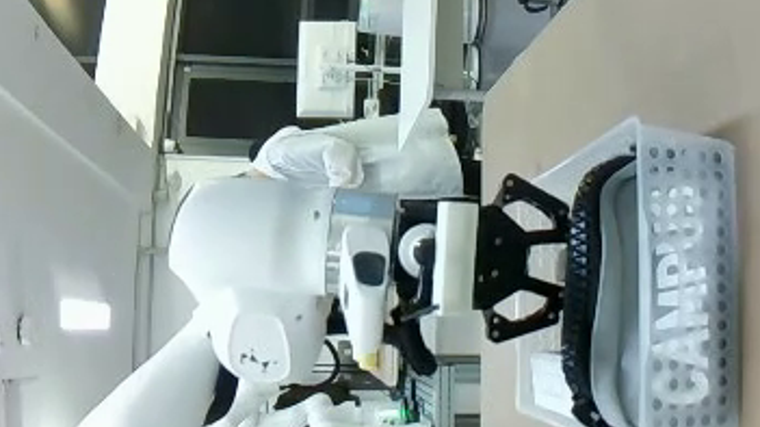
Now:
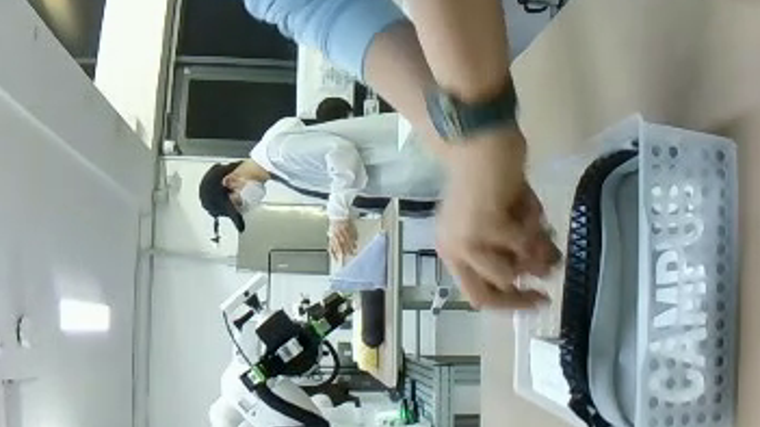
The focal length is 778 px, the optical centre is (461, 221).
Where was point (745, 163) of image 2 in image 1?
[745, 165]
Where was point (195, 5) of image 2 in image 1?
[196, 4]
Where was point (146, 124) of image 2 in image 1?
[146, 123]
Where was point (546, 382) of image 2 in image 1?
[548, 392]
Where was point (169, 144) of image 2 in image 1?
[170, 142]
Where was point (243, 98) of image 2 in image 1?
[244, 97]
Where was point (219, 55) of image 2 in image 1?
[220, 54]
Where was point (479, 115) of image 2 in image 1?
moved
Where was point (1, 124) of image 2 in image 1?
[1, 123]
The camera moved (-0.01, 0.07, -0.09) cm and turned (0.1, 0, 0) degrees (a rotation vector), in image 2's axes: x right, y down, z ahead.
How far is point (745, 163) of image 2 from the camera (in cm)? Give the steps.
Same point in image 1: (745, 165)
Lens distortion: too large to triangulate
Depth by eye: about 47.8 cm
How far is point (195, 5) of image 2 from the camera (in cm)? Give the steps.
Same point in image 1: (196, 4)
Lens distortion: too large to triangulate
Depth by eye: about 580.8 cm
